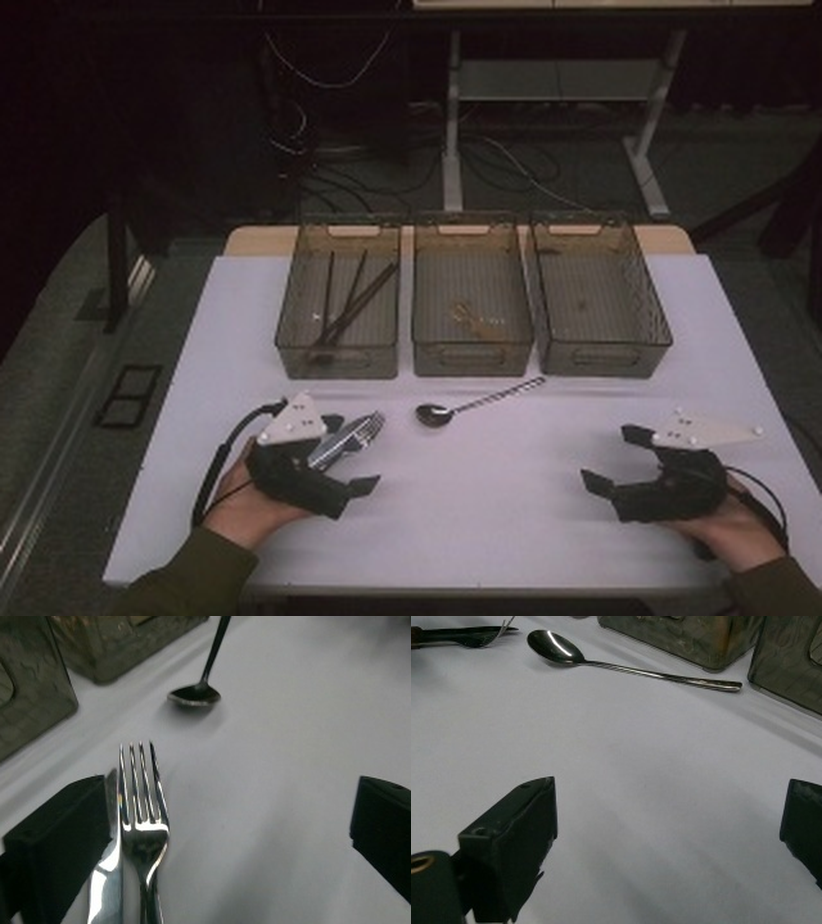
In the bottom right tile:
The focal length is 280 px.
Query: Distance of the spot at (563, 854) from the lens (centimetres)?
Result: About 14.0 cm.
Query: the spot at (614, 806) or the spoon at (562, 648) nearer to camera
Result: The spot at (614, 806).
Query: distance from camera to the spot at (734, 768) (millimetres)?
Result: About 156 mm.
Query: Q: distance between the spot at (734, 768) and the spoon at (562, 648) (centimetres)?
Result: About 17.7 cm.
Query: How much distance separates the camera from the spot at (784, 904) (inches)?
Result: About 4.3 in.
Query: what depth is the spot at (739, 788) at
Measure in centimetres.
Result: About 14.7 cm.
